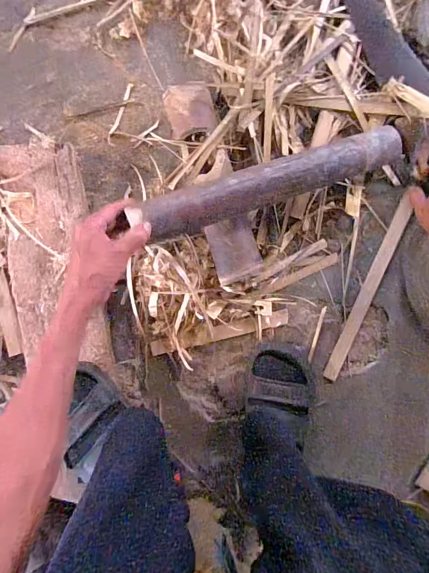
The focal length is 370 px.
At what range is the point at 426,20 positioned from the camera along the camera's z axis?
555 mm

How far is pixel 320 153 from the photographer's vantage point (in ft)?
1.67

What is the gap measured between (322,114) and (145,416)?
577 millimetres

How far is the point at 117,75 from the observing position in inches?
23.02

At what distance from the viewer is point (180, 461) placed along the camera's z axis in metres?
0.63

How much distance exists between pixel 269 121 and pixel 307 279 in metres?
0.25

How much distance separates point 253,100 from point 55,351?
1.442 feet

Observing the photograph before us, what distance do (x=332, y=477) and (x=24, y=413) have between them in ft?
1.52

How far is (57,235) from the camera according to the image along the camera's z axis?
0.57 m

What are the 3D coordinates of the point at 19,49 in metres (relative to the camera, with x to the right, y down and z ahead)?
(-0.322, -0.397, 0.595)

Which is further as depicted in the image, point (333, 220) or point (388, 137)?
point (333, 220)

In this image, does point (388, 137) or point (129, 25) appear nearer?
point (388, 137)

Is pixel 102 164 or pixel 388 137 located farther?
pixel 102 164

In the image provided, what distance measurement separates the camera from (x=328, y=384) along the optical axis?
23.60 inches

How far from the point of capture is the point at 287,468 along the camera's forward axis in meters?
0.61

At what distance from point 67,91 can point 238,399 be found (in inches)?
22.75

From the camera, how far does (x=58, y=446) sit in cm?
39.3

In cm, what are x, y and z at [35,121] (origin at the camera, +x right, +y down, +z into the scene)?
(-29.1, -27.4, 59.7)

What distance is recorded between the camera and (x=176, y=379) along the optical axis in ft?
2.04

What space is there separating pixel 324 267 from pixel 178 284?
0.23m

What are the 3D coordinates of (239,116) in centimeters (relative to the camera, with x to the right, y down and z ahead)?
(4.1, -26.2, 53.9)
